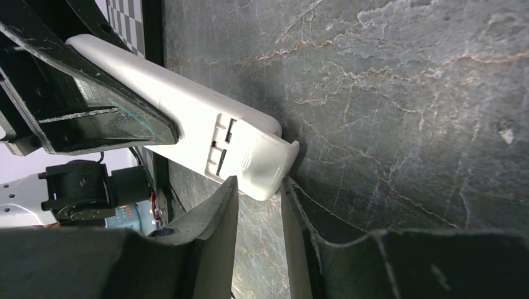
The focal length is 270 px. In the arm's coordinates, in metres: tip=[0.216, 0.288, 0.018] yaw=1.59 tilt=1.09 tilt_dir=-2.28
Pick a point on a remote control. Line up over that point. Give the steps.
Remote control: at (193, 108)
Where the gripper would land: (260, 180)
Error right in the picture: about -0.022 m
Error up in the picture: about 0.039 m
Picture right, in the arm's axes = (cos(yaw), sin(yaw)) = (cos(1.59), sin(1.59)) = (-0.019, 1.000)
Picture up, in the arm's axes = (-sin(yaw), cos(yaw)) = (-1.000, -0.019)
Move = error right * picture right + error up * picture up = -0.022 * (-0.019, 1.000) + 0.039 * (-1.000, -0.019) = (-0.039, -0.023) m
New position = tip + move = (0.216, 0.288) + (-0.039, -0.023) = (0.177, 0.265) m
Length of the move = sqrt((-0.039)^2 + (-0.023)^2) = 0.045 m
Lined up already (within 0.02 m)? 0.045 >= 0.02, so no
